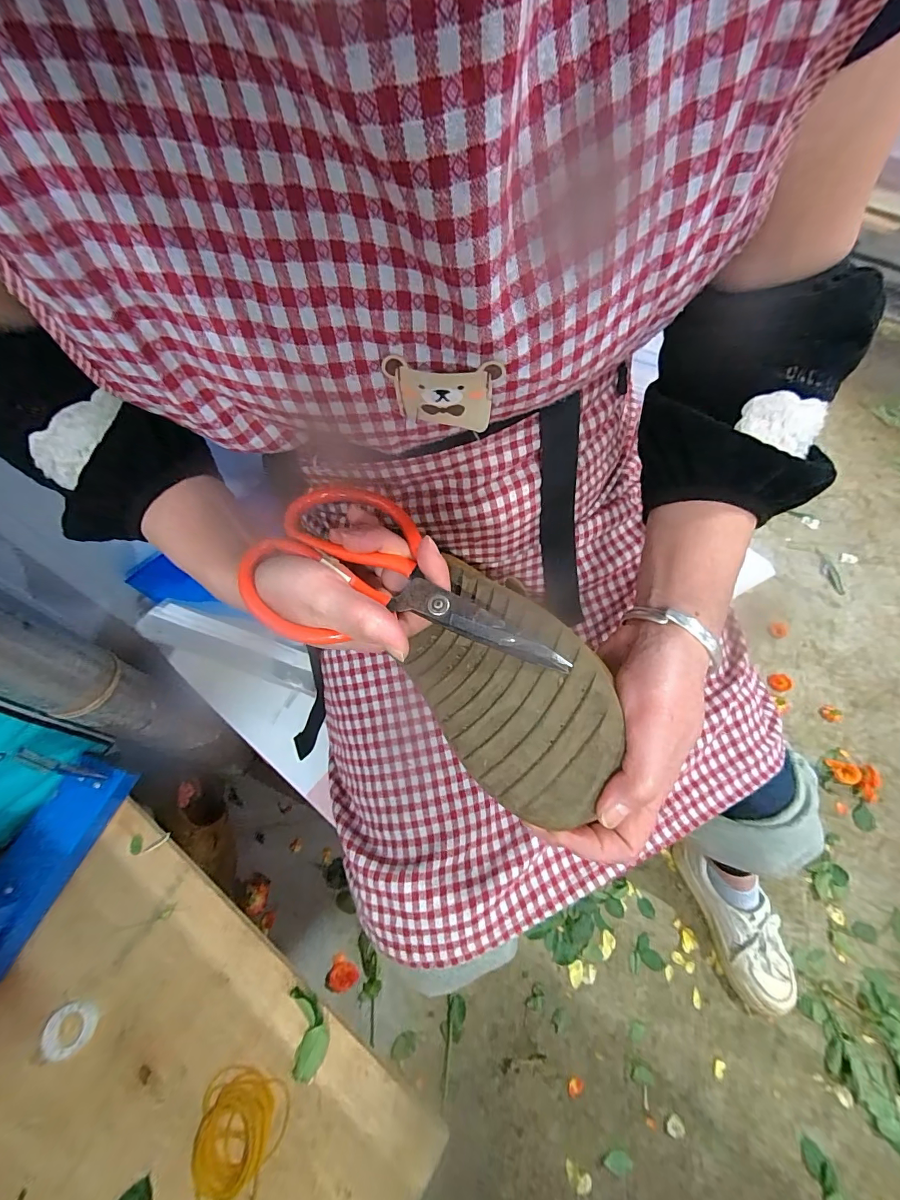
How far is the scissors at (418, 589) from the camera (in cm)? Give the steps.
Edge pixels: (260, 620), (557, 652)
Real span across the line of sight ≈ 17.0 cm
Span in pixels = √((557 - 260)² + (652 - 620)²) = 299 px
Focal length ≈ 430 px
Depth = focal length · real span / span in pixels = 430 · 17.0 / 299 = 24.4 cm
